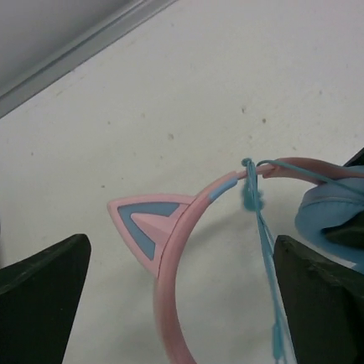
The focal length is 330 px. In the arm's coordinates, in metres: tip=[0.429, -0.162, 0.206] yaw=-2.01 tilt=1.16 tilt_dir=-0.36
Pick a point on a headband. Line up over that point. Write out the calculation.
Headband: at (165, 293)
Where the gripper would land: (220, 268)
Gap right in the image ≈ -0.016 m
Gap up in the image ≈ -0.025 m
Image right, in the arm's axes = (cos(yaw), sin(yaw)) = (cos(-2.01), sin(-2.01)) = (-0.425, -0.905)
Image up, in the arm's axes = (-sin(yaw), cos(yaw)) = (0.905, -0.425)
Move = gap right × image right + gap up × image up = -0.016 × (-0.425, -0.905) + (-0.025) × (0.905, -0.425) = (-0.016, 0.025) m
Goal = tip + move = (0.429, -0.162) + (-0.016, 0.025) = (0.413, -0.137) m
Length of the move = √((-0.016)² + 0.025²) = 0.030 m
Lined up to begin with (within 0.02 m)? 0.030 ≥ 0.02, so no
